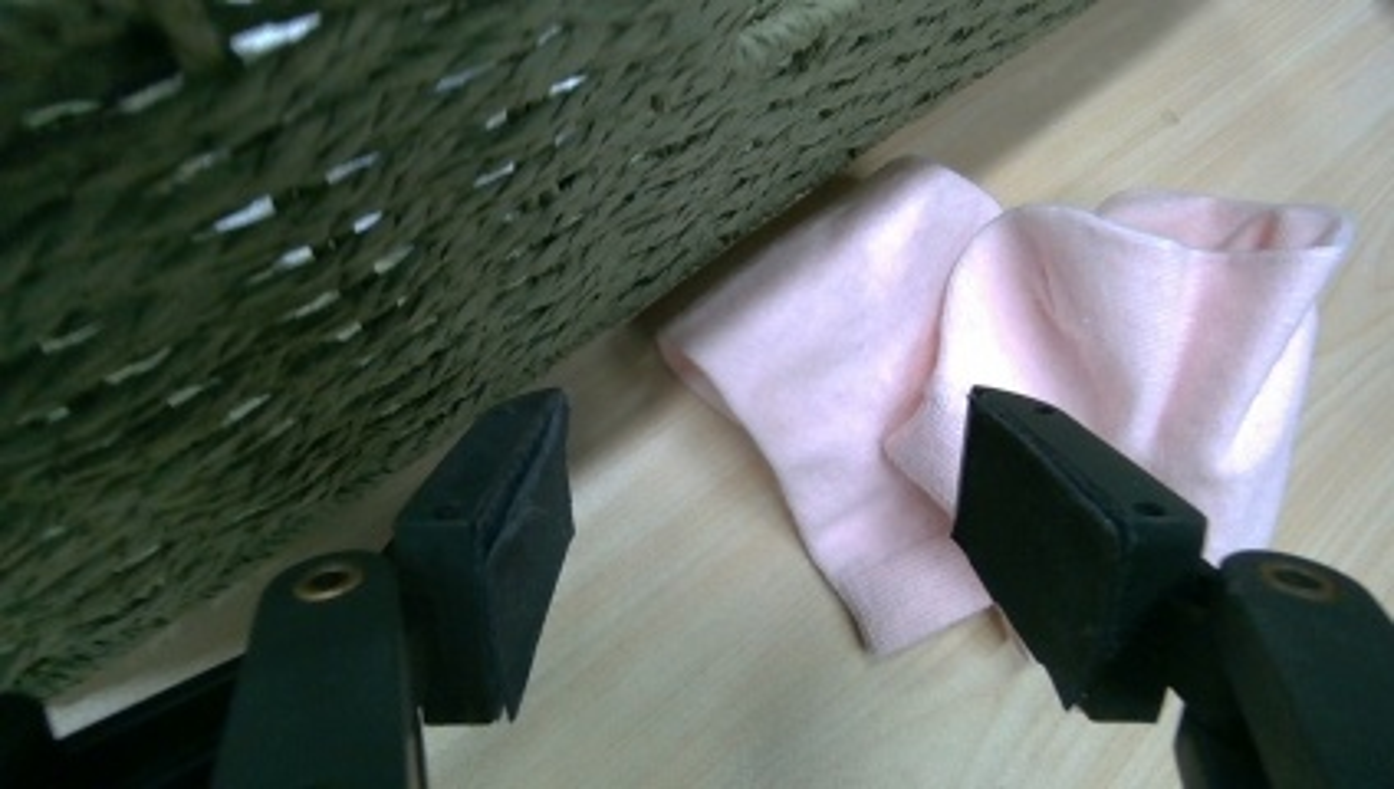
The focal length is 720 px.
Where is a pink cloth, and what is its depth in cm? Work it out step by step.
Position in the image: (1126, 310)
Opposite edges: (758, 445), (1323, 283)
Size in the image = √((1323 - 758)² + (445 - 283)²) = 588 px
Physical size ≈ 11.0 cm
Distance = focal length × physical size / size in the image = 720 × 11.0 / 588 = 13.5 cm
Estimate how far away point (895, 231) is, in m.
0.162
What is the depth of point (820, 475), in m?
0.153
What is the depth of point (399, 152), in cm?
7.4
